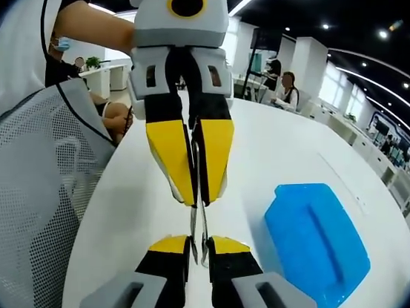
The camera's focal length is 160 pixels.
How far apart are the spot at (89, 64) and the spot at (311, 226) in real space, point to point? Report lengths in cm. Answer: Somewhere around 422.2 cm.
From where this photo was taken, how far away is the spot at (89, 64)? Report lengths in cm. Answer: Estimated at 242.7 cm.
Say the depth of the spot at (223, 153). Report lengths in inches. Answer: Around 3.4 in.
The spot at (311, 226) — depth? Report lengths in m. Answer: The depth is 0.184 m.
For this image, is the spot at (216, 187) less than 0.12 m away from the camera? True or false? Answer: true
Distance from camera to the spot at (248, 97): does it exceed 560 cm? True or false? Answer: false
